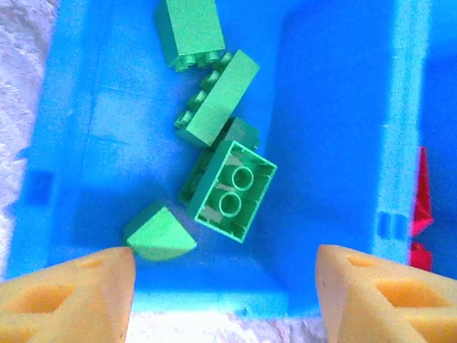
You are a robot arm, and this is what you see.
**Find the offset of the green lego at pixel column 189, row 30 from the fingertip point, expressed in the gripper frame. In mm, please.**
left by 21, up by 45 and forward by 142

**Please report the left/right offset of the green brick at pixel column 233, row 186 from the gripper. In mm, please.**
right by 6

**Along the gripper's forward direction, how far do the fingertips have left to the green brick at pixel column 233, row 186? In mm, please. Number only.**
88

